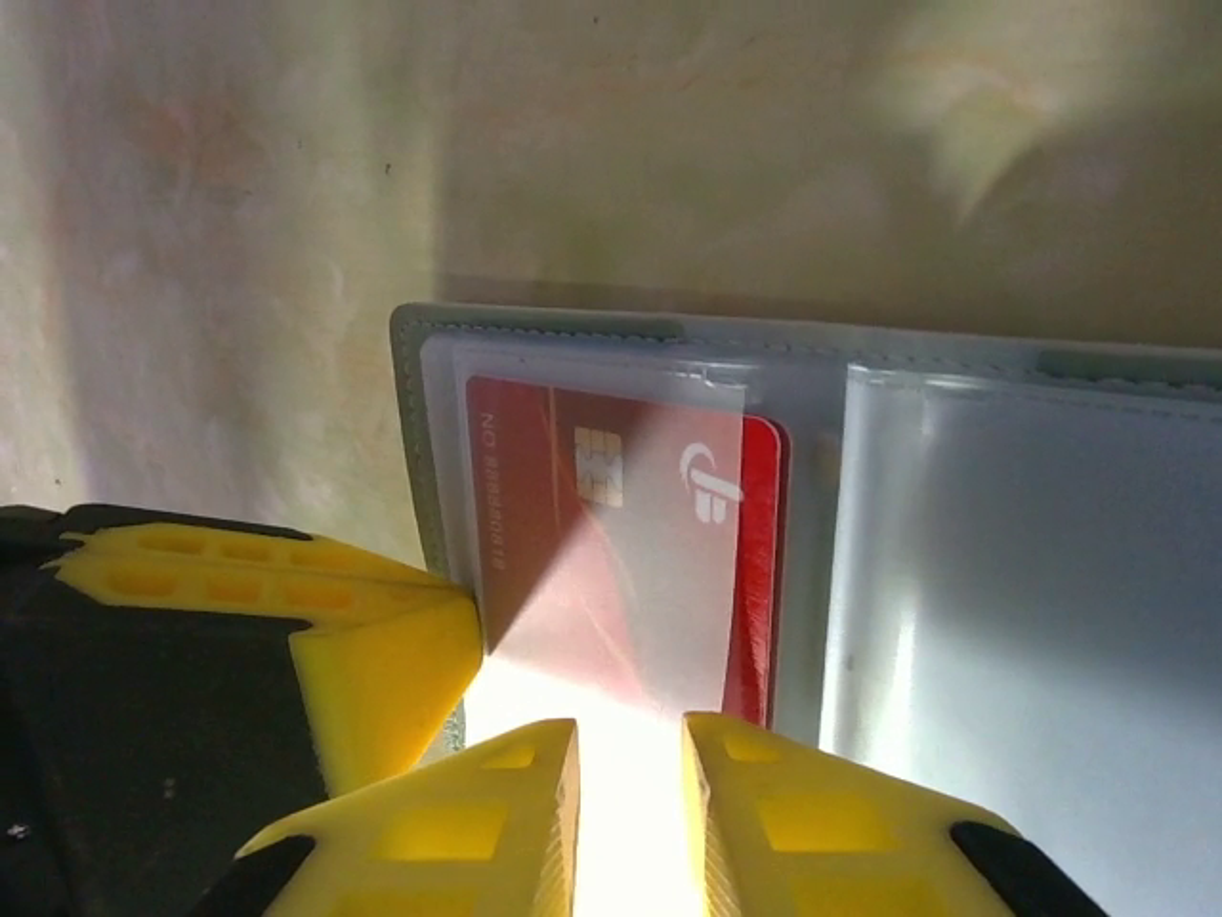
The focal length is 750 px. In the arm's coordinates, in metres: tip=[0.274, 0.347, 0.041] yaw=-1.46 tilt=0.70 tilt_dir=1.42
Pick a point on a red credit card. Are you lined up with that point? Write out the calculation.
Red credit card: pixel (631, 514)
Spot straight below the gripper: (701, 693)
Offset right in the picture ≈ -0.010 m
Offset up in the picture ≈ 0.025 m
Picture right, in the arm's axes = (cos(yaw), sin(yaw)) = (cos(-1.46), sin(-1.46)) = (0.111, -0.994)
Picture up, in the arm's axes = (-sin(yaw), cos(yaw)) = (0.994, 0.111)
Move = offset right × picture right + offset up × picture up = -0.010 × (0.111, -0.994) + 0.025 × (0.994, 0.111) = (0.024, 0.013) m
New position = tip + move = (0.274, 0.347) + (0.024, 0.013) = (0.298, 0.360) m
Length of the move = √(0.024² + 0.013²) = 0.027 m
Lined up (within 0.02 m)? 0.027 ≥ 0.02, so no
